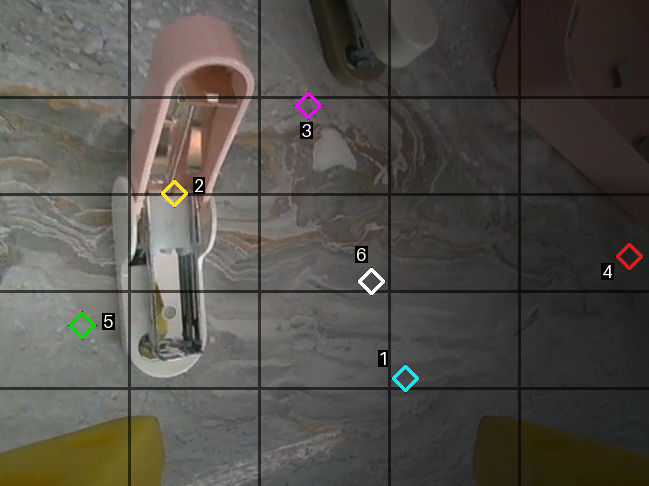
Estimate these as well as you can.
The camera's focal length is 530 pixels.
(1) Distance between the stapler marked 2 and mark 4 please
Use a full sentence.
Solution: The real-world distance between the stapler marked 2 and mark 4 is approximately 0.301 m.
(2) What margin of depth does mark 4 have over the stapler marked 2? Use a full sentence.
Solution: From the camera, mark 4 is more distant than the stapler marked 2 by 0.177 m.
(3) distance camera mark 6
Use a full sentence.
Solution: The range from the camera to mark 6 is 0.229 m.
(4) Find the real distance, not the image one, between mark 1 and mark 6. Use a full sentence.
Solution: As the crow flies, mark 1 to mark 6 is 0.049 m.
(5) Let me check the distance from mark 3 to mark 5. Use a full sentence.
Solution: Going straight from mark 3 to mark 5 covers 0.118 m.
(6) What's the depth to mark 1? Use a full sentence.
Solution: Along the camera's viewing axis, mark 1 is 0.240 m out.
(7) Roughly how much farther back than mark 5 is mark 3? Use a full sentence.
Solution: Relative to mark 5, mark 3 is further back by 0.045 m.
